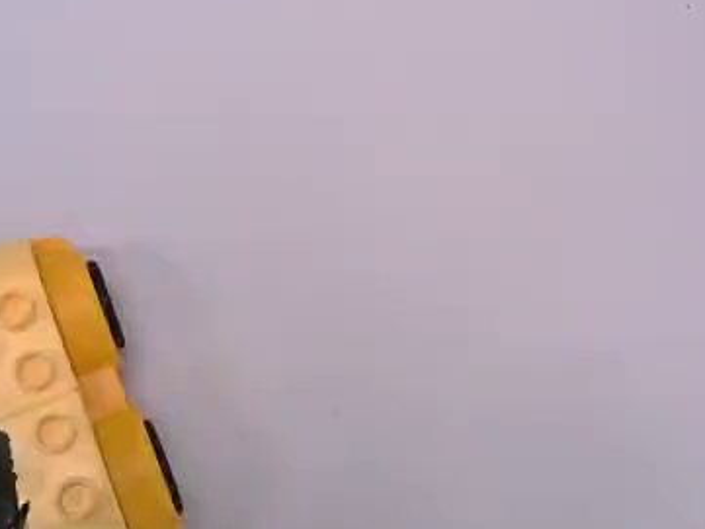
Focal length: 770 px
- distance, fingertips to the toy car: 12.7 cm
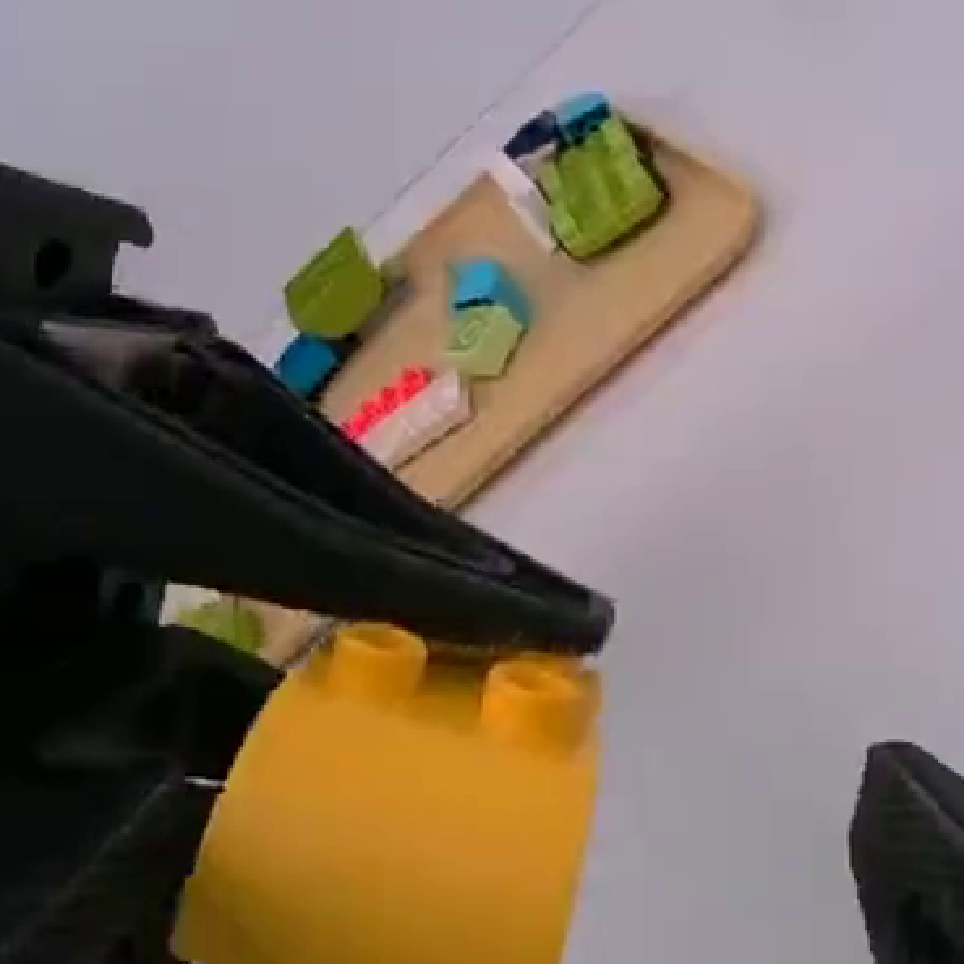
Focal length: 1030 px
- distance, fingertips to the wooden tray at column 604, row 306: 43.0 cm
